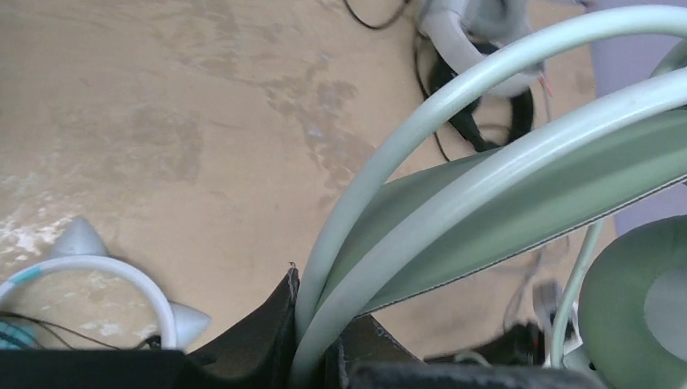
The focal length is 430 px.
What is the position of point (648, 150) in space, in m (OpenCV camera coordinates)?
(0.068, -0.010, 0.095)

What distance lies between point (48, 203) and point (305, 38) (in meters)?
0.349

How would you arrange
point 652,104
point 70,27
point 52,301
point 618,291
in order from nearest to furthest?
point 652,104 → point 618,291 → point 52,301 → point 70,27

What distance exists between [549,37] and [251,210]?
0.443 m

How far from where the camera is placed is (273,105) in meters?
0.530

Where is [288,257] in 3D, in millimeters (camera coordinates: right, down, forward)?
(-66, 76, 515)

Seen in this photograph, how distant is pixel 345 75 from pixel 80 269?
38.3 cm

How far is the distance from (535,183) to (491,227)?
1.5 cm

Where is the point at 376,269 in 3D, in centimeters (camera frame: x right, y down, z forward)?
(0.7, 1.5, 8.6)

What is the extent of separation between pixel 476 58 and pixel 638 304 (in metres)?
0.434

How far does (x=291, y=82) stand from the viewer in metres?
0.543

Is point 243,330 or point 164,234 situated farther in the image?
point 164,234

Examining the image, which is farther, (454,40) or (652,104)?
(454,40)

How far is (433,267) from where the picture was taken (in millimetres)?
95

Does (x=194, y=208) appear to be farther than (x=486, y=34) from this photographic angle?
No

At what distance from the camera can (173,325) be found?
16.78 inches

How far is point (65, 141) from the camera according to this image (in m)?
0.432

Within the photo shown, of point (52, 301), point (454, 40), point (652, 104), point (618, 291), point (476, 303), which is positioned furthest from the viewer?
point (476, 303)

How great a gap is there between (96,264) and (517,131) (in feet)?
1.985

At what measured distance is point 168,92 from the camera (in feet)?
1.573

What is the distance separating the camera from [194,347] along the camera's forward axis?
0.457m

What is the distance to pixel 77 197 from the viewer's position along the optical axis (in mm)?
431

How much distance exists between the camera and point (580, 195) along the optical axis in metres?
0.094
